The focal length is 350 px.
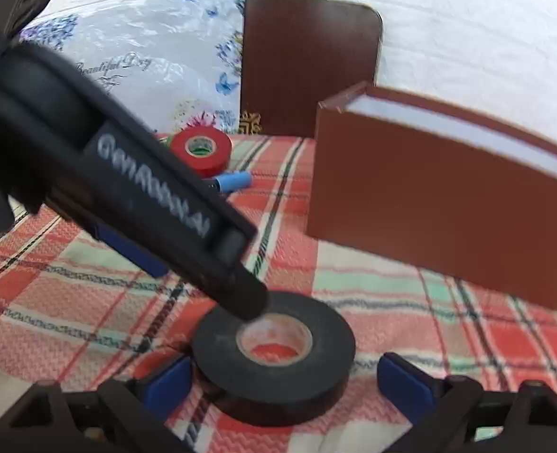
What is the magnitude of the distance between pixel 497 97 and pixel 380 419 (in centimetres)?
56.1

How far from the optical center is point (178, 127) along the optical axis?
0.545 metres

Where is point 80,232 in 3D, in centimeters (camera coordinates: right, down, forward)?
(-16.1, 0.0, 25.6)

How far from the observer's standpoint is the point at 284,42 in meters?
0.473

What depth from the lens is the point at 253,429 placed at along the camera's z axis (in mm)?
116

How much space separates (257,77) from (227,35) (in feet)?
0.274

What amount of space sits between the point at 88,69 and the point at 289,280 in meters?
0.545

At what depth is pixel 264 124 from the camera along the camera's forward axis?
531 millimetres

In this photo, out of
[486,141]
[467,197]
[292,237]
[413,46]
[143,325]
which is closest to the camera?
[143,325]

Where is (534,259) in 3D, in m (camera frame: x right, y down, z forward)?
(0.177, 0.016, 0.197)

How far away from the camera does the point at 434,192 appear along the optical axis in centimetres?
21.0

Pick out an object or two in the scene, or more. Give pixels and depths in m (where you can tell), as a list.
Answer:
- plaid tablecloth (446,329): 0.180 m
- black tape roll (275,363)

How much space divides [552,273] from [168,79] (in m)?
0.553

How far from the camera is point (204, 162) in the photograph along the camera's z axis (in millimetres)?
366

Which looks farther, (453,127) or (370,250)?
(453,127)

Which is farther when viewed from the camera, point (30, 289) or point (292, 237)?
point (292, 237)

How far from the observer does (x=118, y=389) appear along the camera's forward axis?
0.252ft

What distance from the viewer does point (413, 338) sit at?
0.172m
